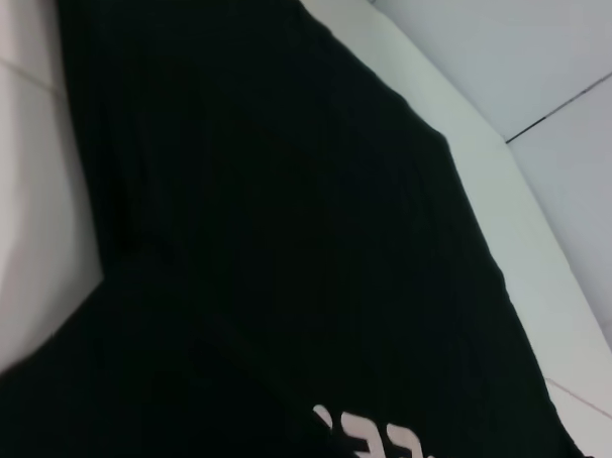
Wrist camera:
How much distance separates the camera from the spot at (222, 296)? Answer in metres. The camera is 0.282 m from the spot at (222, 296).
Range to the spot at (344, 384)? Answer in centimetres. Estimated at 31.7 cm.
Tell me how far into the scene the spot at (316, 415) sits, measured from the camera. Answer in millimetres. That's 286 mm.
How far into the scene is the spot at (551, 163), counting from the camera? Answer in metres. Roughly 1.042 m.
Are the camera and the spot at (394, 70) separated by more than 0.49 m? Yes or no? yes
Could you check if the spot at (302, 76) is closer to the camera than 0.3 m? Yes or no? no
